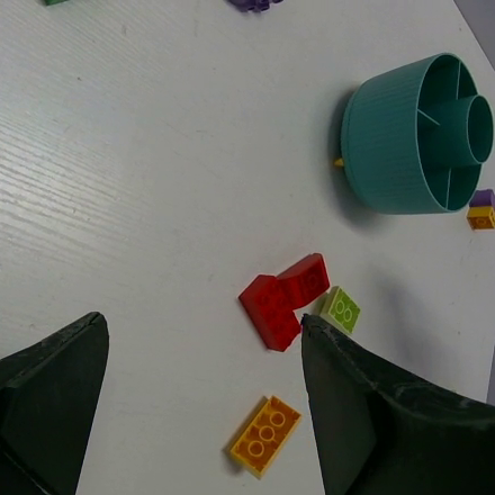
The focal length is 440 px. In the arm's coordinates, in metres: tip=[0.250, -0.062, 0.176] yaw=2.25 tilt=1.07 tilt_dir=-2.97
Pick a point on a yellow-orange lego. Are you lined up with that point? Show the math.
Yellow-orange lego: at (276, 421)
Spot straight below the gripper: (34, 299)
Offset right in the image ≈ 0.202 m
Offset up in the image ≈ -0.114 m
Image right, in the arm's axes = (cos(yaw), sin(yaw)) = (cos(2.25), sin(2.25)) = (-0.628, 0.778)
Image up, in the arm's axes = (-sin(yaw), cos(yaw)) = (-0.778, -0.628)
Move = offset right * image right + offset up * image up = 0.202 * (-0.628, 0.778) + (-0.114) * (-0.778, -0.628) = (-0.038, 0.229) m
Target = tip + move = (0.250, -0.062) + (-0.038, 0.229) = (0.212, 0.167) m
Length of the move = sqrt((-0.038)^2 + 0.229^2) = 0.232 m
Lined up (within 0.02 m)? 0.232 >= 0.02, so no
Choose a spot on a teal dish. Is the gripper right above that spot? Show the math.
Teal dish: at (415, 143)
Spot straight below the gripper: (34, 299)
Offset right in the image ≈ 0.280 m
Offset up in the image ≈ 0.129 m
Image right, in the arm's axes = (cos(yaw), sin(yaw)) = (cos(2.25), sin(2.25)) = (-0.628, 0.778)
Image up, in the arm's axes = (-sin(yaw), cos(yaw)) = (-0.778, -0.628)
Move = offset right * image right + offset up * image up = 0.280 * (-0.628, 0.778) + 0.129 * (-0.778, -0.628) = (-0.276, 0.137) m
Target = tip + move = (0.250, -0.062) + (-0.276, 0.137) = (-0.026, 0.075) m
Length of the move = sqrt((-0.276)^2 + 0.137^2) = 0.308 m
Lined up (within 0.02 m)? 0.308 >= 0.02, so no
